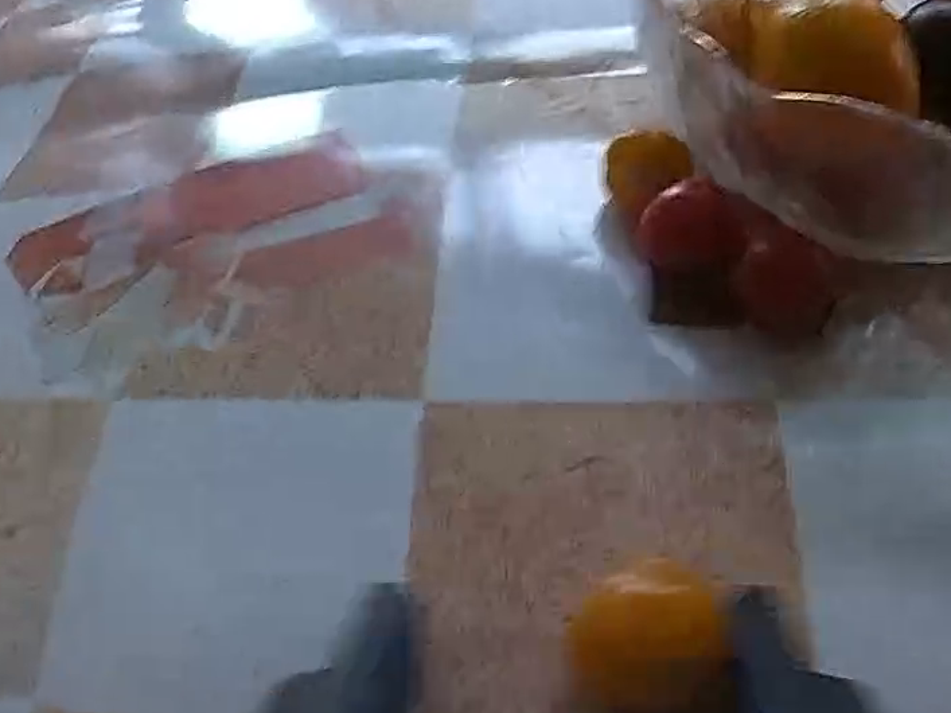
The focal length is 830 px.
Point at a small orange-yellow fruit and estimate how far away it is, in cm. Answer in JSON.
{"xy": [650, 653], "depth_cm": 10.9}
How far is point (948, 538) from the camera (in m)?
0.137
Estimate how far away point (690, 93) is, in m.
0.158
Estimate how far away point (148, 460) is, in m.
0.143
